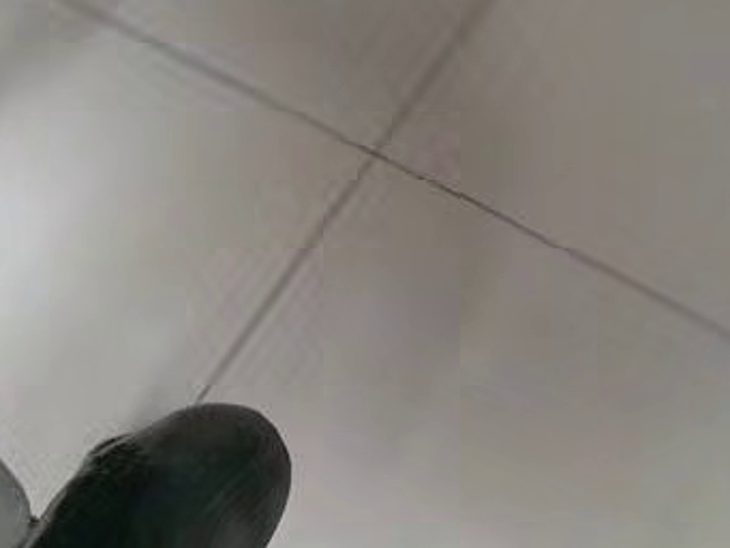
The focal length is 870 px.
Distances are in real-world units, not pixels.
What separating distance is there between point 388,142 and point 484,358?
0.736ft

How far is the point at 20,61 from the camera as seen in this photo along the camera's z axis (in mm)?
859

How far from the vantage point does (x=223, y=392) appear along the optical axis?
0.677 metres

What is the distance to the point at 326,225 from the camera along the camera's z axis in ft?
2.433

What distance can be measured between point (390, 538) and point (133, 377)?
0.240m

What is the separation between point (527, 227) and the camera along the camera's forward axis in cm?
72.2

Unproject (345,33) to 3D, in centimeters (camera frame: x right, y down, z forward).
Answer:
(-1.6, -22.6, 84.1)

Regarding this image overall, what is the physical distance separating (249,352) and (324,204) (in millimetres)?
147

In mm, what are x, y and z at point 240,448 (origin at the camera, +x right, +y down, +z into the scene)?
(-13, 18, 91)

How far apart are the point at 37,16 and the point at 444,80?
0.395 meters

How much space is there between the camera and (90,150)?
814 millimetres

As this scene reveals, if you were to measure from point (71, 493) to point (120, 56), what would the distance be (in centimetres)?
83.8

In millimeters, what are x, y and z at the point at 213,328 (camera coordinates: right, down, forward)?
(-120, 45, 708)

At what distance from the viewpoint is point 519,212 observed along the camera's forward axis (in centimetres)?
72.9

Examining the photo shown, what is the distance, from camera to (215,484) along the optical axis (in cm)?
8.3

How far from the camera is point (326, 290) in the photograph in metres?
0.711

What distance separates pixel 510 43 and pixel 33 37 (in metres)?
0.451

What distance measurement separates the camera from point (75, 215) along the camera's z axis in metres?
0.783
